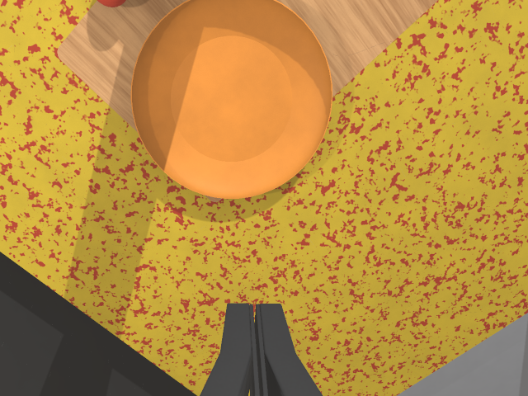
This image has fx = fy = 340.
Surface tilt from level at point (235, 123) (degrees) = 0
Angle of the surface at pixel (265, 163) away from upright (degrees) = 69
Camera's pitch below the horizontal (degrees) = 68
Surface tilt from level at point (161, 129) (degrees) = 22
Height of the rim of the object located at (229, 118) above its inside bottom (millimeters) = 26
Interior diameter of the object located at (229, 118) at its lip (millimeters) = 227
